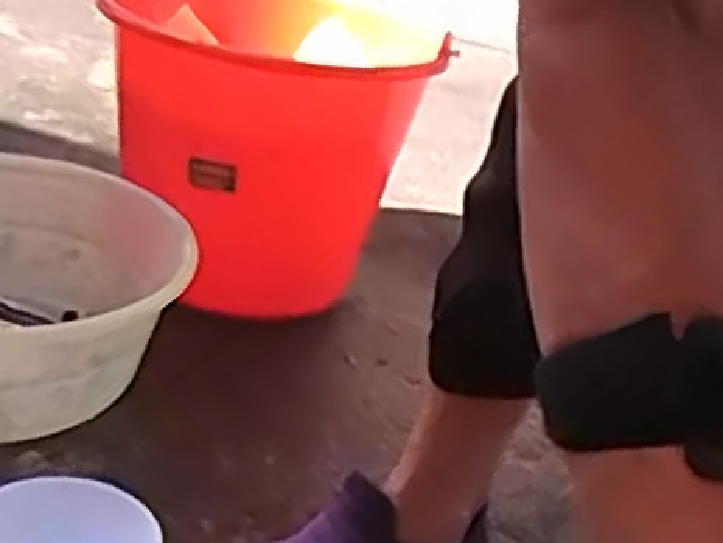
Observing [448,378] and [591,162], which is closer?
[591,162]

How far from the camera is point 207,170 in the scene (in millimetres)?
1000

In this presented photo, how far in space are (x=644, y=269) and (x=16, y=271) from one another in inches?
33.44

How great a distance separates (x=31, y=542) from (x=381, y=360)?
1.361 feet

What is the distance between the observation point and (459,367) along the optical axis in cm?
60.6

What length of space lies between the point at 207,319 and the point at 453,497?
1.314 ft

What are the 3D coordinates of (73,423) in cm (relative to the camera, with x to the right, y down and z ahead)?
(-21.8, 11.5, 87.0)

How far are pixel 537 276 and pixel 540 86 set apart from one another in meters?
0.050

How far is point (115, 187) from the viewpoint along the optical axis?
108.0 cm

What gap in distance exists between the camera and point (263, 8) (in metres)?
1.177

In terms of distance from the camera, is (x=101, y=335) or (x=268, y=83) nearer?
(x=101, y=335)

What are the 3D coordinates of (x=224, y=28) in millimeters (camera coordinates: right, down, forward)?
(-140, -248, 1157)

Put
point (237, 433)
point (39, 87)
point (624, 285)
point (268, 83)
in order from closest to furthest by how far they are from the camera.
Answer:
1. point (624, 285)
2. point (237, 433)
3. point (268, 83)
4. point (39, 87)

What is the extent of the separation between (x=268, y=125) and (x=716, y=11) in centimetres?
74.0

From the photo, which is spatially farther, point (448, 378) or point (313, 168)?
point (313, 168)

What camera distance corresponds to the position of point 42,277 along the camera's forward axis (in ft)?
3.423

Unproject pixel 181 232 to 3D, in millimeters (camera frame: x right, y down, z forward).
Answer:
(-174, -38, 1099)

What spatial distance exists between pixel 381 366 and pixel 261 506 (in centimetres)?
20.1

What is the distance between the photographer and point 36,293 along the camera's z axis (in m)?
1.033

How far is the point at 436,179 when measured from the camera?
5.689 ft

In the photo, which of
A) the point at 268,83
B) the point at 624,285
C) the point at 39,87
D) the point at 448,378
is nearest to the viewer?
the point at 624,285

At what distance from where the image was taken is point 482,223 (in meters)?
0.571

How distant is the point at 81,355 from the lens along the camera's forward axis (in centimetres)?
80.3
